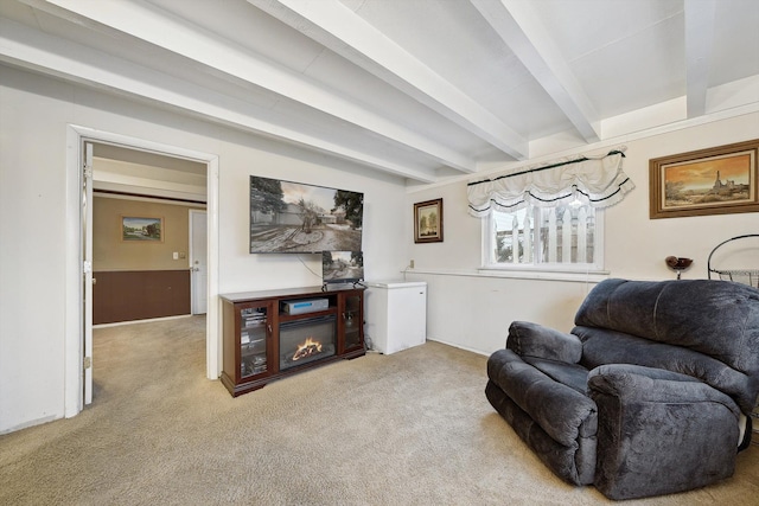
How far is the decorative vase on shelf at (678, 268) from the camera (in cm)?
217.4
